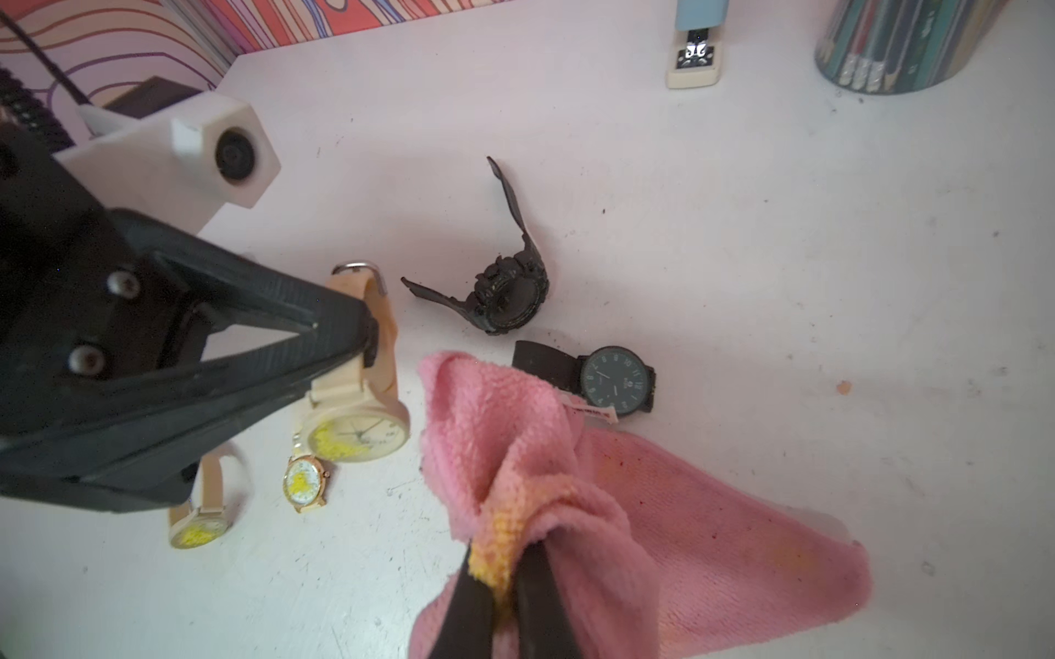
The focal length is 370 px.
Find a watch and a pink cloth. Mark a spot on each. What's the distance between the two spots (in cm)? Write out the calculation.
Watch: at (610, 376), depth ≈ 22.3 cm
Pink cloth: at (687, 570), depth ≈ 17.1 cm
Difference across the image ≈ 8.1 cm
Depth difference = 22.3 − 17.1 = 5.2 cm
Straight-line distance = √(difference across the image² + depth difference²) = √(8.1² + 5.2²) = 9.6 cm
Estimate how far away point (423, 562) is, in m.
0.224
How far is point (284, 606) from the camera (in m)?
0.239
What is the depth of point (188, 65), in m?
0.592
